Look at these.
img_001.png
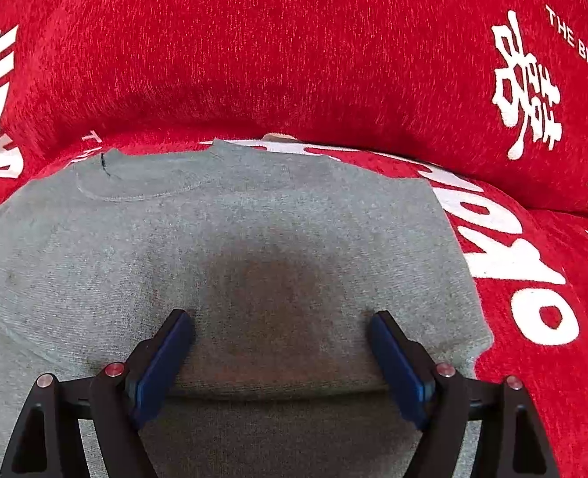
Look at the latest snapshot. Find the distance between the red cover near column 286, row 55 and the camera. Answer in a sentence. I'd estimate 199 mm.
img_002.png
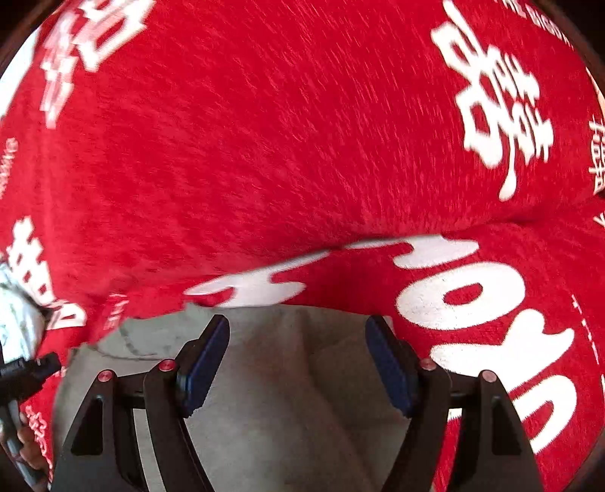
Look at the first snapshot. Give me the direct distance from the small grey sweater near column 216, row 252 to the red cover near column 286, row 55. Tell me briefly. Close to 182 mm.
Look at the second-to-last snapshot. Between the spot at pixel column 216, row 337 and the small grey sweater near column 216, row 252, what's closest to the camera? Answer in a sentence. That's the spot at pixel column 216, row 337.
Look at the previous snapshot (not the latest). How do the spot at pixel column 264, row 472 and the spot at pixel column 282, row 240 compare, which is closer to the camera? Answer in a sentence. The spot at pixel column 264, row 472 is closer.
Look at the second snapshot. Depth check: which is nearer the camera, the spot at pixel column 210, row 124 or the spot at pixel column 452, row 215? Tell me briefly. The spot at pixel column 210, row 124.
